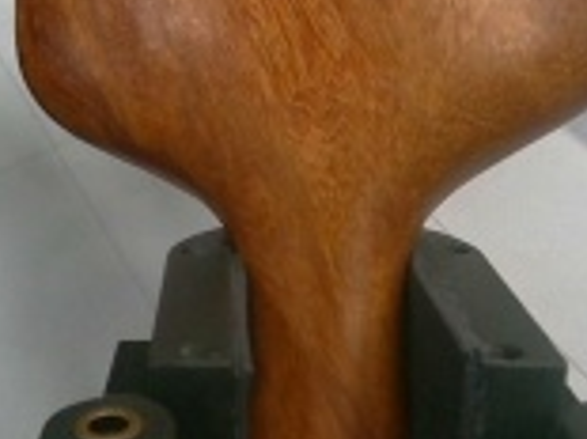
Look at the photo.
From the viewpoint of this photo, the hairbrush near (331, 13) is 8.3 centimeters away.
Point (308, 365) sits 8.3 centimeters from the camera.
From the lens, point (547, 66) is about 8.6 centimeters away.
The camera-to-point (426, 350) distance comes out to 8.2 centimeters.
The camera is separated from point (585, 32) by 8.6 centimeters.
